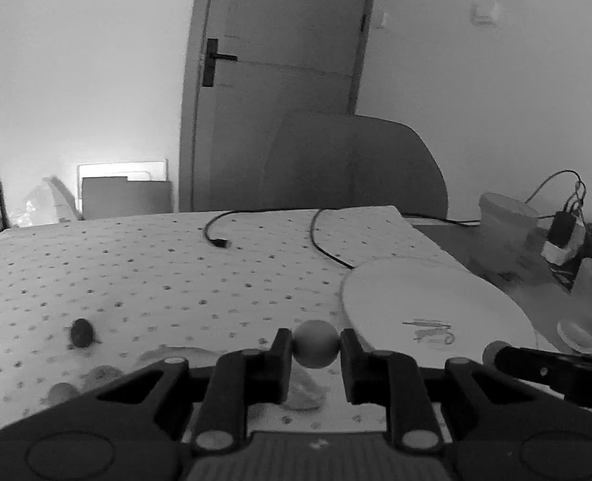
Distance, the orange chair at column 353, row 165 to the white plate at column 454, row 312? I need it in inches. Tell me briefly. Roughly 20.8 in in a straight line.
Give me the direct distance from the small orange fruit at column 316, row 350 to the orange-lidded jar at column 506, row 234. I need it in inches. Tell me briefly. It comes to 17.2 in.
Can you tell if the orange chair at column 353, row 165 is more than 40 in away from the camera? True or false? false
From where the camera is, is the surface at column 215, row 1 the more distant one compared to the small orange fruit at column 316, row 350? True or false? true
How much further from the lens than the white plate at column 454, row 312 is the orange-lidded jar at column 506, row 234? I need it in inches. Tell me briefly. My estimate is 3.7 in.
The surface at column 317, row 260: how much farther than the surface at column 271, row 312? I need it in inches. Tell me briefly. By about 4.2 in.
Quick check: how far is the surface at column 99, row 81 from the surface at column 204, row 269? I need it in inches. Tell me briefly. Best guess: 56.3 in.
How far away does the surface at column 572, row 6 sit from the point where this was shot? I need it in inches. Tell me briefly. Somewhere near 22.0 in.
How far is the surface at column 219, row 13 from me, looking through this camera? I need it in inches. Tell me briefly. Somewhere near 52.1 in.
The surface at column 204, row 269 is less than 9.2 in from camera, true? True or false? false
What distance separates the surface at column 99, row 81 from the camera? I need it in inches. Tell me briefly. About 51.3 in from the camera.
